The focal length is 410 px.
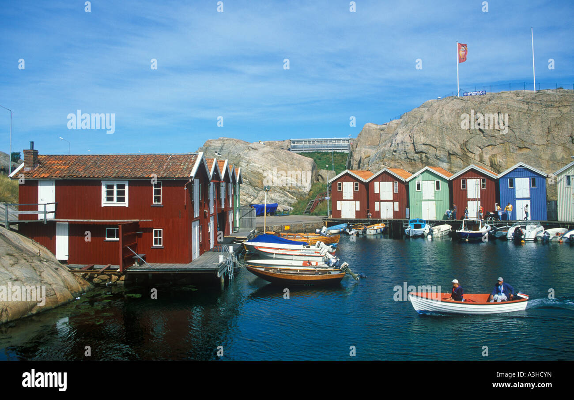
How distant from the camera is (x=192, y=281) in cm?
2803

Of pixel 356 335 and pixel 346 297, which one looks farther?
pixel 346 297

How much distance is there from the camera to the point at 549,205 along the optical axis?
190 feet

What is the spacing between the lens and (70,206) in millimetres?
29125

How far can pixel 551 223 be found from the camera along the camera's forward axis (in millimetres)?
52531

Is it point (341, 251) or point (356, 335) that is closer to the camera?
point (356, 335)

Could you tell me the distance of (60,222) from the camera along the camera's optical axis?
2822 cm

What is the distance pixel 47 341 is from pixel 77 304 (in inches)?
224

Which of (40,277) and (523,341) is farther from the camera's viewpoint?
(40,277)

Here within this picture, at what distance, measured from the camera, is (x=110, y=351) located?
59.0 feet

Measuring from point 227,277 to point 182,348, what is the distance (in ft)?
41.3

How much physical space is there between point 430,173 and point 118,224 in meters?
48.1

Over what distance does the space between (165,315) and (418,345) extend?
13604mm

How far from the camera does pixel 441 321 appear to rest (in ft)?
72.4

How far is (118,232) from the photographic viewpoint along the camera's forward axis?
2803 centimetres

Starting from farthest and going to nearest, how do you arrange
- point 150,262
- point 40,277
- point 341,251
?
point 341,251
point 150,262
point 40,277

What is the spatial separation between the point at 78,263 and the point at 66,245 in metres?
1.62

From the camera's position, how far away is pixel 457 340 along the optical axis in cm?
1945

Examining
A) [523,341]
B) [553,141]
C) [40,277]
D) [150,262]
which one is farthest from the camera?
[553,141]

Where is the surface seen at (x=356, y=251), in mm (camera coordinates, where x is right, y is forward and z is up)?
(7792, 45562, -5763)

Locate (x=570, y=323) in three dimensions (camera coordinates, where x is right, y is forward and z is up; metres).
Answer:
(14.90, 21.39, -6.49)

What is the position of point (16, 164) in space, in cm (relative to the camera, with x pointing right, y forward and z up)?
(-3936, 5928, 512)

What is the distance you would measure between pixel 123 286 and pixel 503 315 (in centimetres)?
2370
